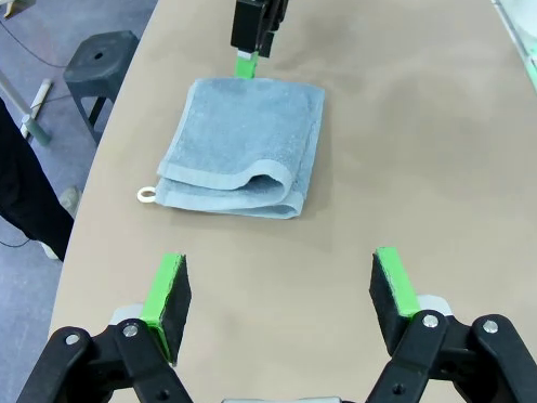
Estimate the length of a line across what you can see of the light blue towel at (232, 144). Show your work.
Actual span ≈ 16.7 cm
Edges: (175, 138), (314, 154)
Span in pixels = √((314 − 175)² + (154 − 138)²) = 140 px
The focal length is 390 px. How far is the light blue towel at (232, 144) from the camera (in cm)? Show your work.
Distance from the camera = focal length × actual span / span in pixels = 390 × 16.7 / 140 = 46.5 cm
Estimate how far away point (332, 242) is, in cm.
38.9
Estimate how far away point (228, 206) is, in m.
0.414
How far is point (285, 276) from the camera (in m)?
0.374
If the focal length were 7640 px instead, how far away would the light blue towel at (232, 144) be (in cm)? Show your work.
Distance from the camera = focal length × actual span / span in pixels = 7640 × 16.7 / 140 = 911.3 cm
